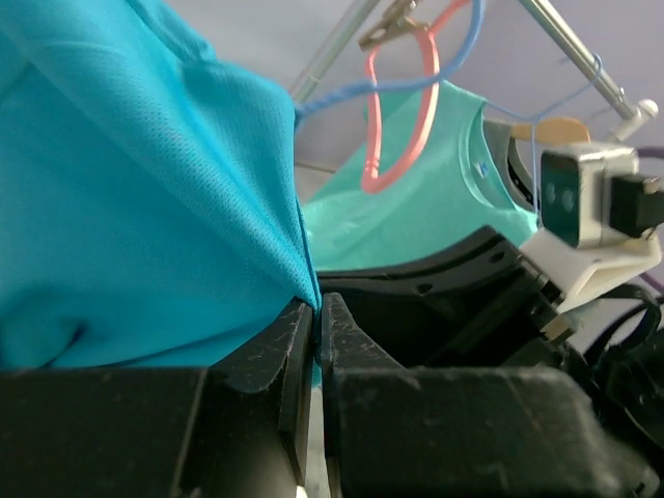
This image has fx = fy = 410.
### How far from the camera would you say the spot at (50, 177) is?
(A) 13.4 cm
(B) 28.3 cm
A

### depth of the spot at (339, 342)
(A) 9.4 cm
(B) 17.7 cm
A

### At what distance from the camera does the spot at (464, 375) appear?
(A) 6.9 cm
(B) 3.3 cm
B

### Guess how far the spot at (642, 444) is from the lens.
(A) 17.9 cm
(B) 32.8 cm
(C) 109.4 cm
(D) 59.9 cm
A

